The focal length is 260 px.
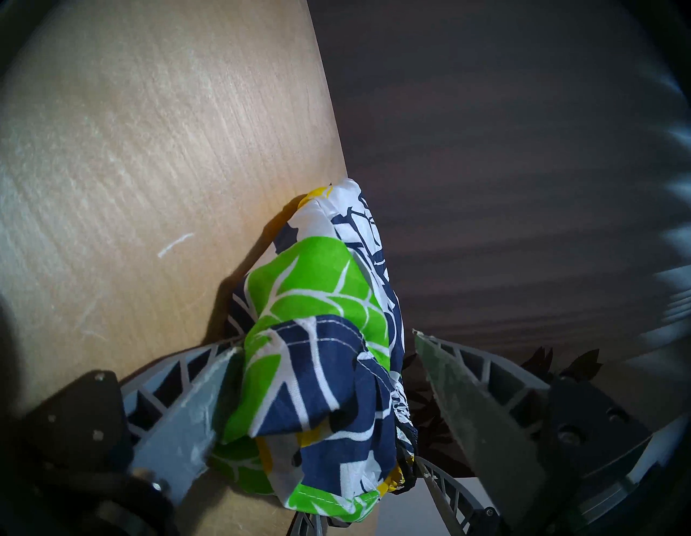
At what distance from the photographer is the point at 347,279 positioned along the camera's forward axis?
0.363 feet

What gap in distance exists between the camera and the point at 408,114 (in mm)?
744

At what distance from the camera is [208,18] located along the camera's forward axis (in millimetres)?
112

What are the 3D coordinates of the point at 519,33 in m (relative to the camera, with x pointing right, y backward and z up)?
(0.512, -0.567, 0.661)

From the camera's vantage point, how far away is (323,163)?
27.9 cm

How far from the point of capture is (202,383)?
0.072 meters

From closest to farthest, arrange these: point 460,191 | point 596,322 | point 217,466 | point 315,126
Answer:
point 217,466 → point 315,126 → point 460,191 → point 596,322

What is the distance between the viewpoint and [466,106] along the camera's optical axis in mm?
700

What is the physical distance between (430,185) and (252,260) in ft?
2.647

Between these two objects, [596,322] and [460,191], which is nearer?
[460,191]

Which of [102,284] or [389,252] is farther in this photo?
[389,252]

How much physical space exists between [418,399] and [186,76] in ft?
3.873

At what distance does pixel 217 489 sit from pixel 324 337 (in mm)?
91

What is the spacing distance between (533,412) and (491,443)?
0.015 m

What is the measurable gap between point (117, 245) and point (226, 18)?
15.2 centimetres

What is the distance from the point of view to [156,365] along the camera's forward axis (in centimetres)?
7.4

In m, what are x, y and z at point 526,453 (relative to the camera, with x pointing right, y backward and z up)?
(0.046, -0.053, -0.046)

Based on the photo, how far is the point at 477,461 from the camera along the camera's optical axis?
0.234 feet

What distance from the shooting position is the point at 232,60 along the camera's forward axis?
0.135 m

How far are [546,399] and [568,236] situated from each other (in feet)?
3.522

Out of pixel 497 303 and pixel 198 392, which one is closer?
pixel 198 392

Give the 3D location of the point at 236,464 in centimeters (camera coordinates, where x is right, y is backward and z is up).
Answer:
(-3.9, -8.9, -7.5)

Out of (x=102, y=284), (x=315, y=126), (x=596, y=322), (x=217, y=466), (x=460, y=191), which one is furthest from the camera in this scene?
(x=596, y=322)
